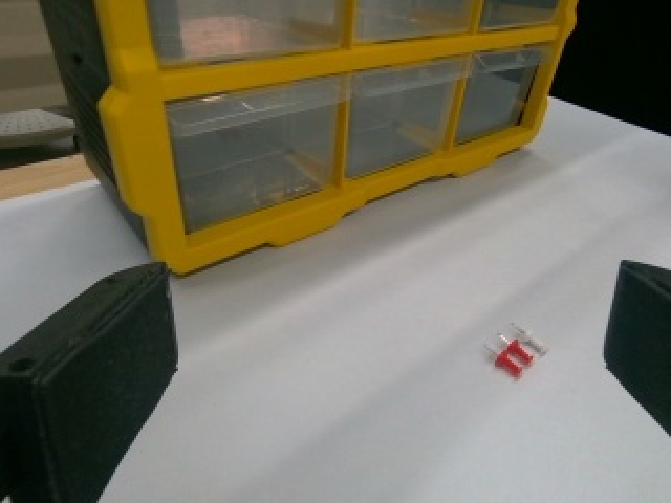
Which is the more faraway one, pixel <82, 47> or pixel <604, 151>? Farther: pixel <604, 151>
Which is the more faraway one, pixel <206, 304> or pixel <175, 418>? Farther: pixel <206, 304>
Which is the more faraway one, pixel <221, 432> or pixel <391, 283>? Farther: pixel <391, 283>
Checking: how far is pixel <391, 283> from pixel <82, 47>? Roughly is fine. About 8 in.
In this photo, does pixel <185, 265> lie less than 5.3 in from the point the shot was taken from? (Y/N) N.
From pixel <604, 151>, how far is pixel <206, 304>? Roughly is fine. Roughly 18 in.
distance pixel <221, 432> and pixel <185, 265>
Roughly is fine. Roughly 4 in in a straight line.
